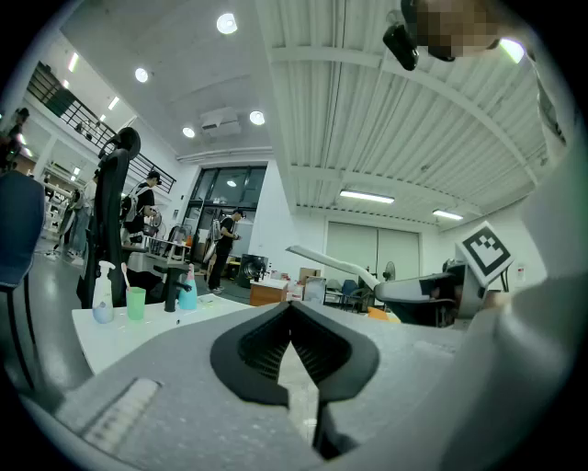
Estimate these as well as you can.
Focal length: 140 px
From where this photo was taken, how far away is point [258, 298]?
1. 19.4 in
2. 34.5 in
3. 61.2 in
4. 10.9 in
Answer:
3.
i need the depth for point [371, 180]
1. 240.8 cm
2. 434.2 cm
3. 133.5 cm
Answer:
1.
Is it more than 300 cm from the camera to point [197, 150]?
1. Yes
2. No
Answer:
1.
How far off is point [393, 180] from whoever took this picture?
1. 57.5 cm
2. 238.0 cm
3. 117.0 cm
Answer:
2.
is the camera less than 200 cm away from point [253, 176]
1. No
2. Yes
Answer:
1.
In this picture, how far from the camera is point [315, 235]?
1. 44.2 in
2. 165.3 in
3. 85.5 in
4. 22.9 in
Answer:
2.
